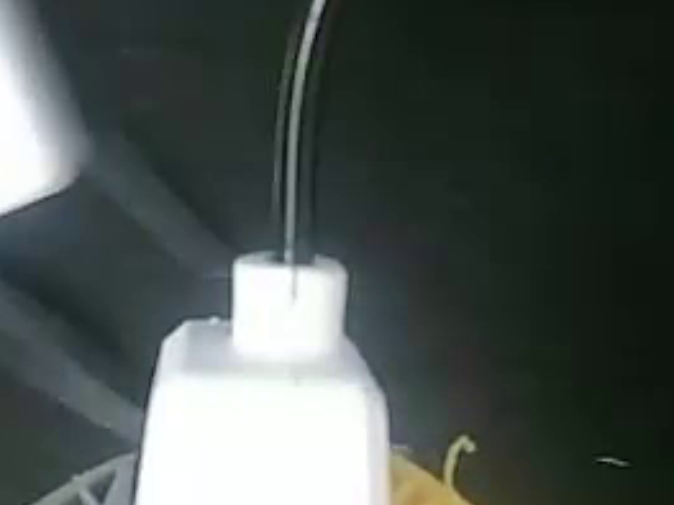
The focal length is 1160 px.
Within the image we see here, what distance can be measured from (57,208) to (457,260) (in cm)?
7.1

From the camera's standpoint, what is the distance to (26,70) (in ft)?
0.571

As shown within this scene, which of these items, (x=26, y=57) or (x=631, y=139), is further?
(x=631, y=139)

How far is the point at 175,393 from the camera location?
0.115m

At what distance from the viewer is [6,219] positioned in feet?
0.666

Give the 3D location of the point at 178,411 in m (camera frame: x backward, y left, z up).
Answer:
(-0.113, 0.016, -0.016)

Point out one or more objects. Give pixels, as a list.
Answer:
- black cord (321, 16)

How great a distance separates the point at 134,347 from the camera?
0.693 ft

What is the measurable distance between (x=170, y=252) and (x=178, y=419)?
0.096 meters

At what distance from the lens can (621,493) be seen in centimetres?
22.3

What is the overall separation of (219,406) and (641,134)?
4.50 inches

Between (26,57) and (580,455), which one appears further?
(580,455)

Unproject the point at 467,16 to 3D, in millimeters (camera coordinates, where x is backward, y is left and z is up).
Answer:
(-196, -21, 39)

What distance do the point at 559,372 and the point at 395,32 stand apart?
0.069 m

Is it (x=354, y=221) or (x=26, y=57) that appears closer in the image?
(x=26, y=57)

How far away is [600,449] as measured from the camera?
221 mm

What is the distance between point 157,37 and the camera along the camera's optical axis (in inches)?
7.69

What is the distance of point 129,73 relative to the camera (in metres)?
0.197
